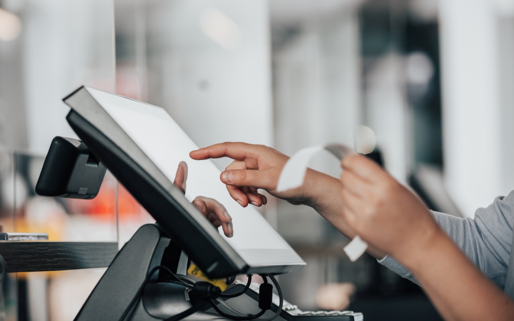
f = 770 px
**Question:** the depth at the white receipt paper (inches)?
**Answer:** 29.5 inches

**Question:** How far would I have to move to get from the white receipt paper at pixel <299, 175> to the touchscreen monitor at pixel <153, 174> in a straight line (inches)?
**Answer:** 6.0 inches

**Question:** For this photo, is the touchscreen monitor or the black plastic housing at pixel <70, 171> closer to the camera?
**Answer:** The touchscreen monitor

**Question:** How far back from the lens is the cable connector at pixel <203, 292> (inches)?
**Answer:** 32.2 inches

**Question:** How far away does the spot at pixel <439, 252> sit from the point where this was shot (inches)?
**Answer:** 29.4 inches

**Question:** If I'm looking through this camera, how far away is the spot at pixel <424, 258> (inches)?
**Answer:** 29.4 inches

